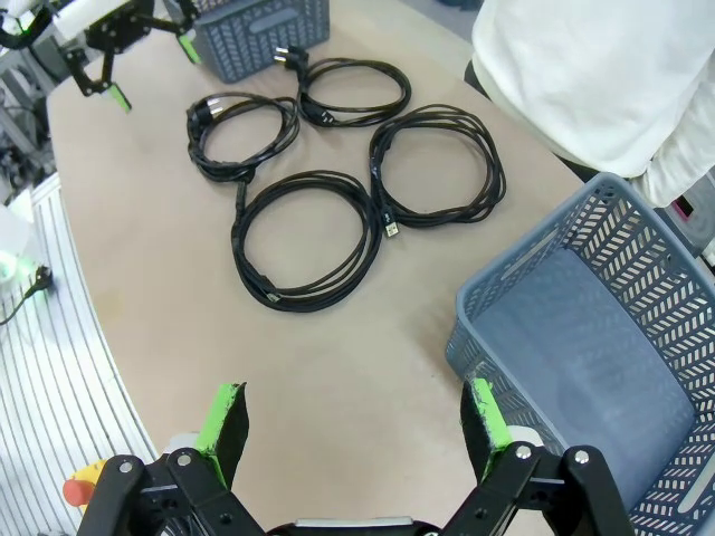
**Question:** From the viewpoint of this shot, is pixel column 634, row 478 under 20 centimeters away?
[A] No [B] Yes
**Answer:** [A] No

